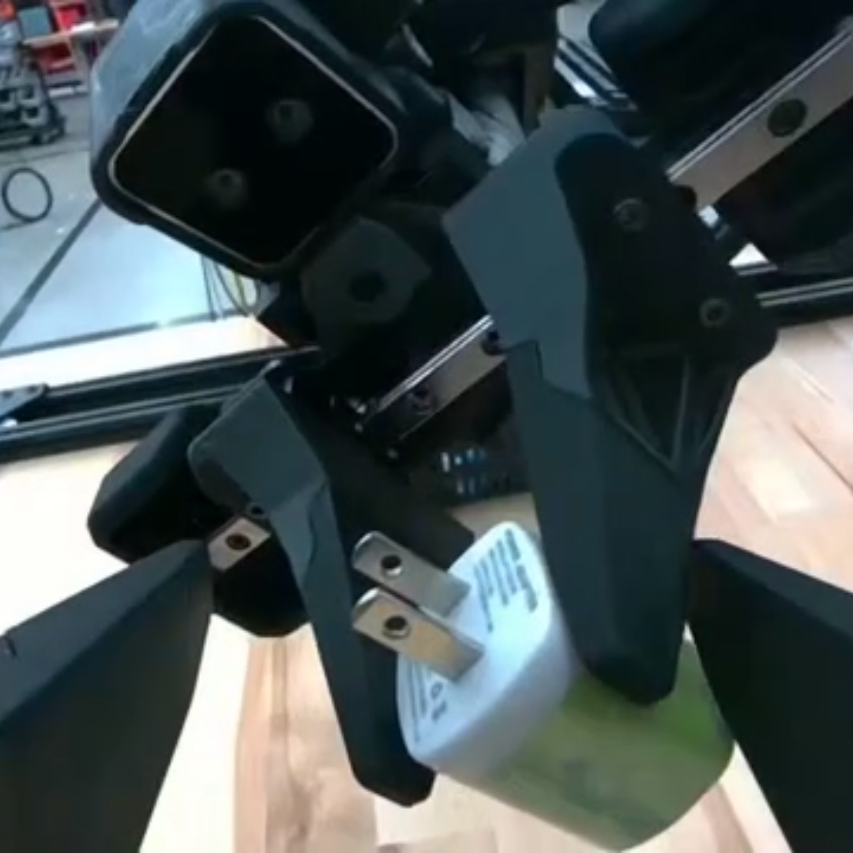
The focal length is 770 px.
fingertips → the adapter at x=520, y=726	1.1 in
